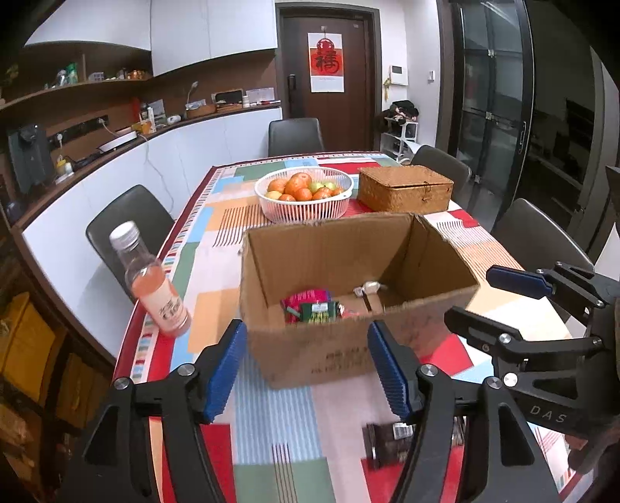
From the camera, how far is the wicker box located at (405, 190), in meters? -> Estimated at 0.527 m.
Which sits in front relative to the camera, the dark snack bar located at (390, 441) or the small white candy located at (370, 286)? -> The dark snack bar.
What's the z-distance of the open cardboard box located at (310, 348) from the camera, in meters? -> It's roughly 0.201 m from the lens.
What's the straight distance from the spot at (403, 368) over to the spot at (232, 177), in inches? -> That's roughly 38.5 in.
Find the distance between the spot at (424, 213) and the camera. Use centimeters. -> The depth is 59.4 cm.
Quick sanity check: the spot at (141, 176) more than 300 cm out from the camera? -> nope
